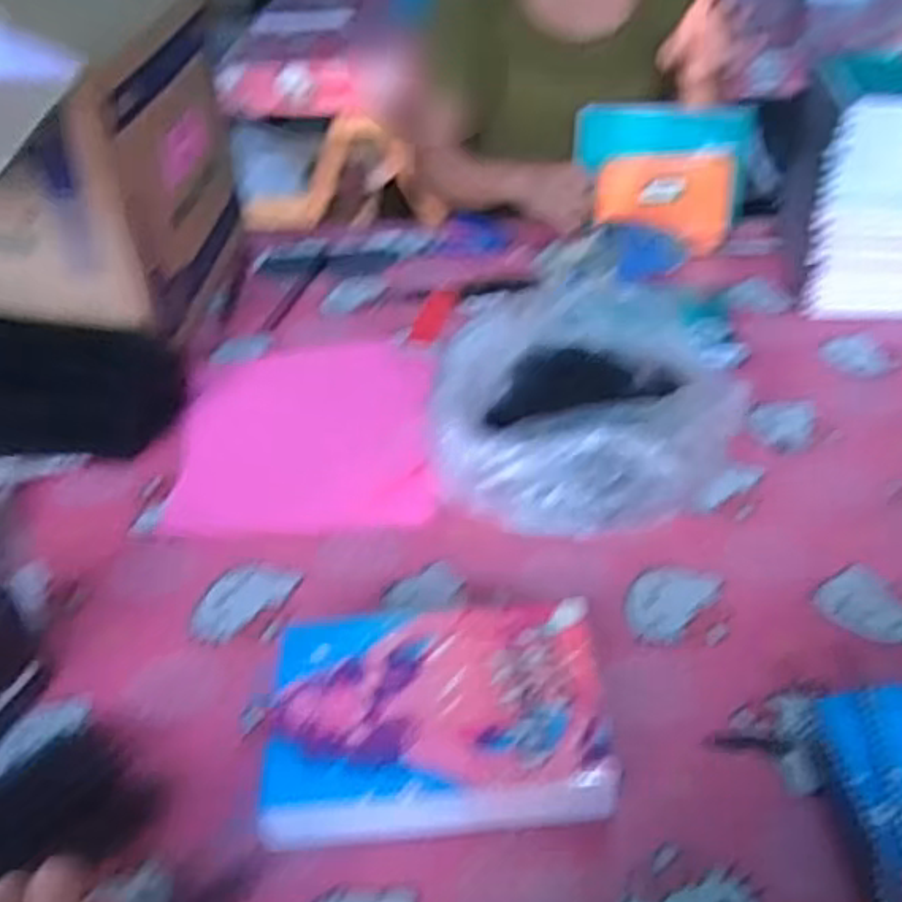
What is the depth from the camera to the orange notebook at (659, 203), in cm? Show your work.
Opposite edges: (594, 202), (735, 202)
Real size parallel to the image plane ~ 17.0 cm
Size in pixels = 735 - 594 = 141 px
Focal length ~ 990 px
Depth = focal length * real size / size in pixels = 990 * 17.0 / 141 = 119.4 cm
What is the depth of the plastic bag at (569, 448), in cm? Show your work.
Opposite edges: (428, 406), (746, 406)
Real size parallel to the image plane ~ 27.3 cm
Size in pixels = 746 - 428 = 318 px
Depth = focal length * real size / size in pixels = 990 * 27.3 / 318 = 85.0 cm
